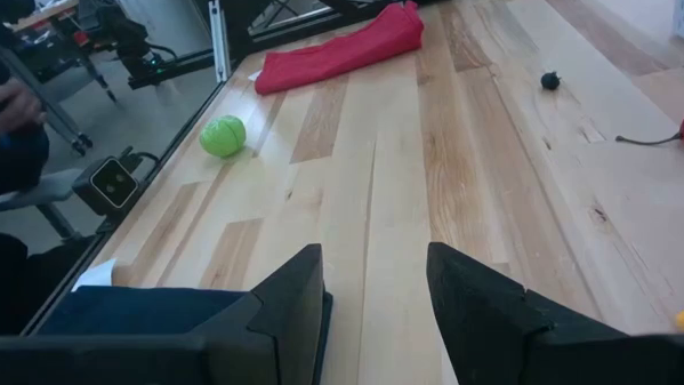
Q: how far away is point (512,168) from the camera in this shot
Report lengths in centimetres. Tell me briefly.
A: Along the camera's viewing axis, point (512,168) is 27.3 centimeters out.
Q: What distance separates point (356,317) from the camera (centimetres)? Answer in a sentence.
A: The estimated depth of point (356,317) from the camera is 22.1 centimeters.
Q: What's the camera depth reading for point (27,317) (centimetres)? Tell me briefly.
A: The scene depth at point (27,317) is 32.9 centimeters.
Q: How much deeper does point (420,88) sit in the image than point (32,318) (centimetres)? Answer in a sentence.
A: The depth gap between point (32,318) and the farther point (420,88) is 9.0 centimeters.
